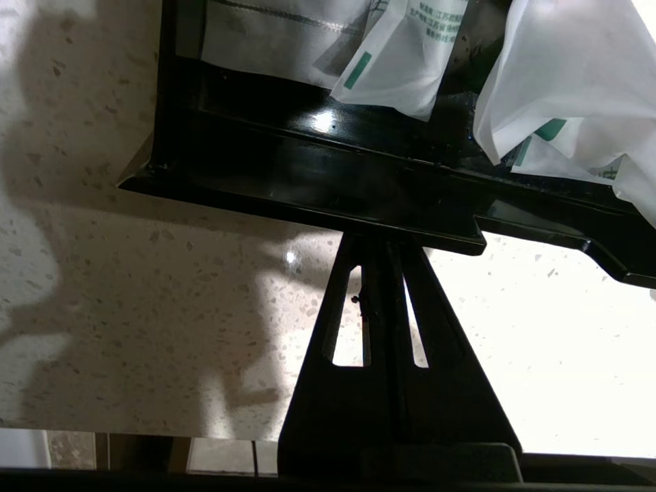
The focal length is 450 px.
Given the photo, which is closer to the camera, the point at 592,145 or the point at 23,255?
the point at 592,145

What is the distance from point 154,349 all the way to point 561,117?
17.5cm

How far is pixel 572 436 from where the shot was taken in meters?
0.273

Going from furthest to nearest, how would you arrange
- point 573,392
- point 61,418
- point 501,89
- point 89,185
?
point 573,392 → point 61,418 → point 89,185 → point 501,89

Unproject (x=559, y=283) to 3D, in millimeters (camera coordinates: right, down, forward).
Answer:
(105, 17, 200)

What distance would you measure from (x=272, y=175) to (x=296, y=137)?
0.024 m

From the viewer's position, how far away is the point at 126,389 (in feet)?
0.674

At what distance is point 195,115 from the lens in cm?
12.5

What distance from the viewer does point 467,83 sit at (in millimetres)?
129

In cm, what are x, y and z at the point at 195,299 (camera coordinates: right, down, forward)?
(-5.3, 2.2, 18.2)

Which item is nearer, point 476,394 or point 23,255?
point 476,394

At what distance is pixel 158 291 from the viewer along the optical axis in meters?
0.177

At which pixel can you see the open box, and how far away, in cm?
(313, 171), 12.1 cm

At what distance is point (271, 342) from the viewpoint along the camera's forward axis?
199 mm

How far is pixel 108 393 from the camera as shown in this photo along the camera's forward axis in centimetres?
20.6

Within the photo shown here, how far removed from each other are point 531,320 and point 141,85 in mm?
190

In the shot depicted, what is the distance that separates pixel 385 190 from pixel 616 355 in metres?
0.192

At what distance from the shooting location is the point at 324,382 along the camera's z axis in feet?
0.269
